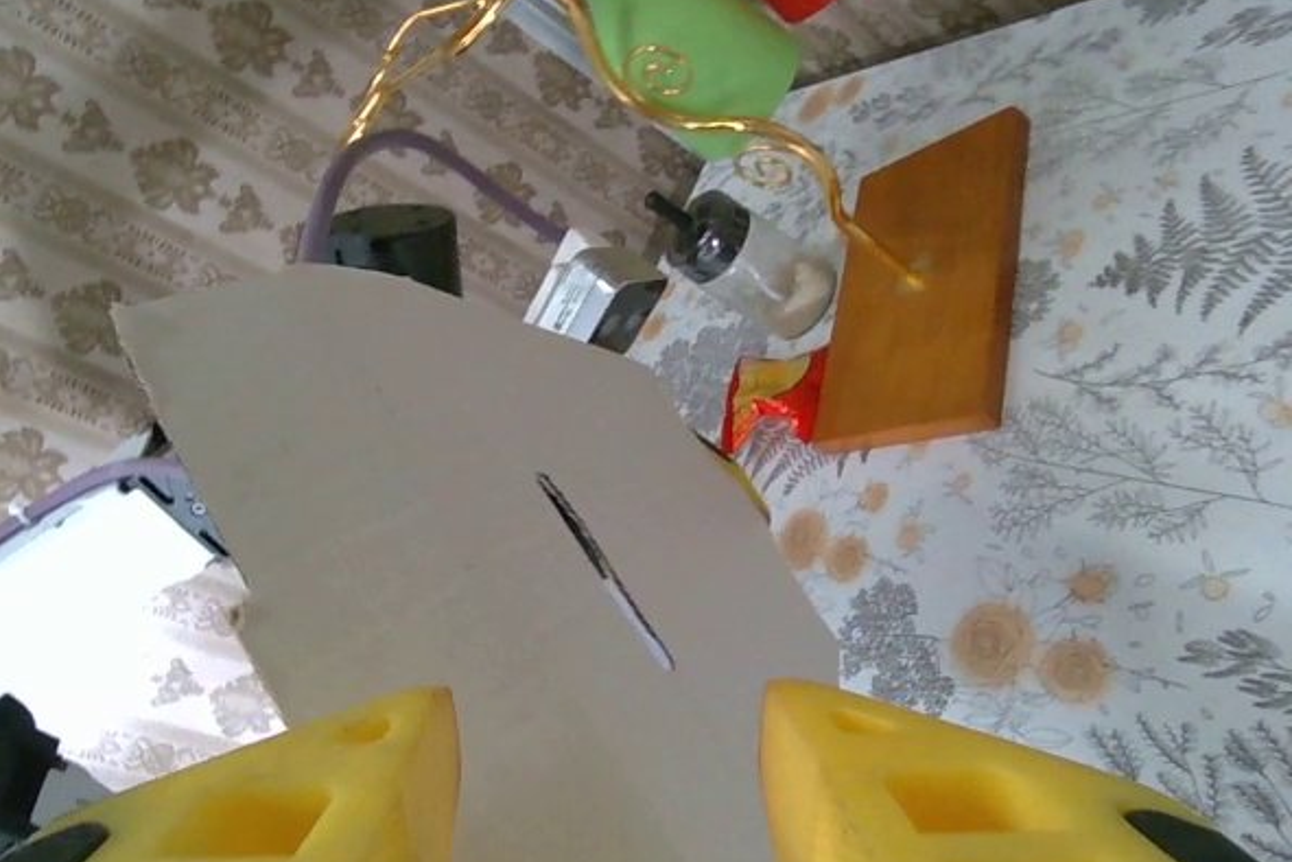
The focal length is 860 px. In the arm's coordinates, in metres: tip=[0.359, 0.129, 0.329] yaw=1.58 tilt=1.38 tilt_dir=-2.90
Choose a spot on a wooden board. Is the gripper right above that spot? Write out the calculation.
Wooden board: pixel (914, 373)
Spot straight below the gripper: below the image
Offset right in the image ≈ -0.066 m
Offset up in the image ≈ 0.324 m
Image right, in the arm's axes = (cos(yaw), sin(yaw)) = (cos(1.58), sin(1.58)) = (-0.009, 1.000)
Image up, in the arm's axes = (-sin(yaw), cos(yaw)) = (-1.000, -0.009)
Move = offset right * image right + offset up * image up = -0.066 * (-0.009, 1.000) + 0.324 * (-1.000, -0.009) = (-0.323, -0.069) m
Goal = tip + move = (0.359, 0.129) + (-0.323, -0.069) = (0.036, 0.060) m
Length of the move = sqrt((-0.323)^2 + (-0.069)^2) = 0.330 m
Lined up (within 0.02 m)? 0.330 >= 0.02, so no
